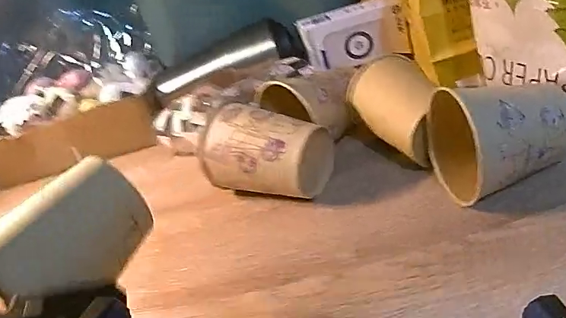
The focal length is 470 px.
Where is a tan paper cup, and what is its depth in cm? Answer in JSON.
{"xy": [491, 135], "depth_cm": 25.5}
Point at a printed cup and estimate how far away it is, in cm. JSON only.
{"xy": [390, 94], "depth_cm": 34.1}
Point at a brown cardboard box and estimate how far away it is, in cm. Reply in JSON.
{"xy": [111, 128], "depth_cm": 49.7}
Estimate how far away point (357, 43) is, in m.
0.518
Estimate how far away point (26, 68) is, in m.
0.509
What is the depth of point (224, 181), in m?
0.354
